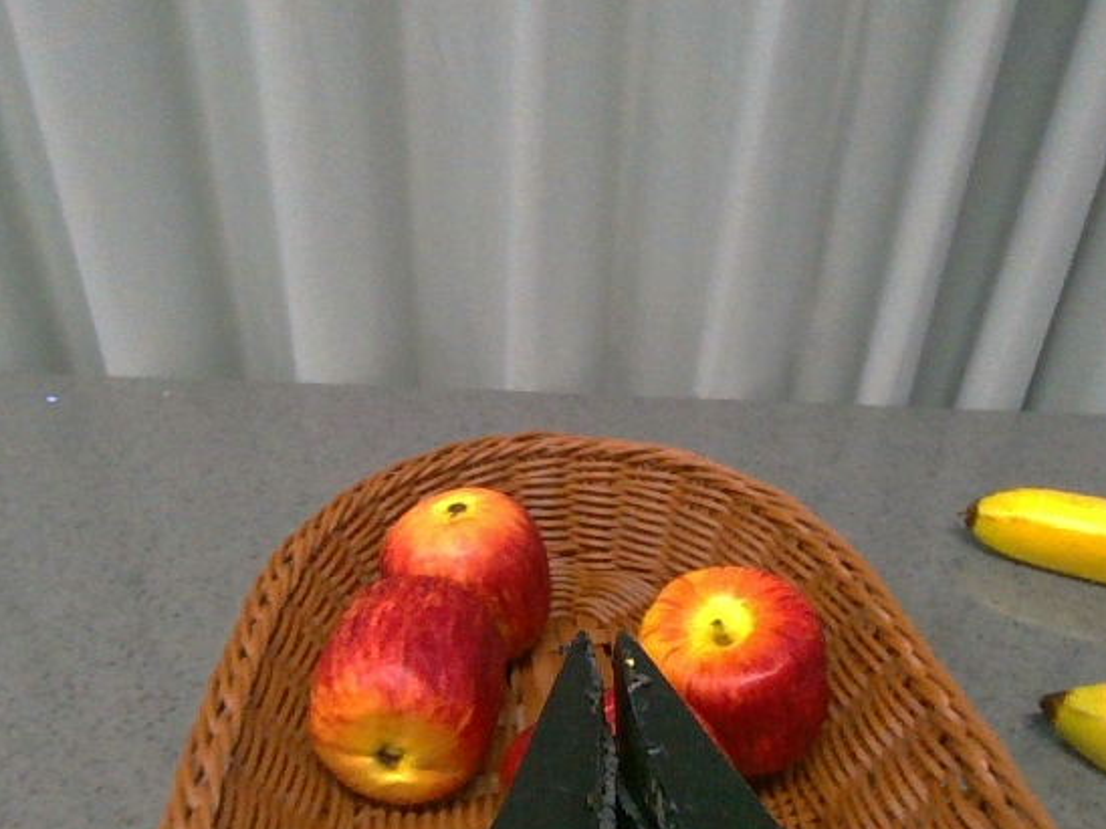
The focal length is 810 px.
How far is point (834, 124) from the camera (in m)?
0.51
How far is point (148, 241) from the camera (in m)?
0.57
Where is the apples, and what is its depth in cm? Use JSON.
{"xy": [735, 656], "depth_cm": 25.7}
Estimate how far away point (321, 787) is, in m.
0.27
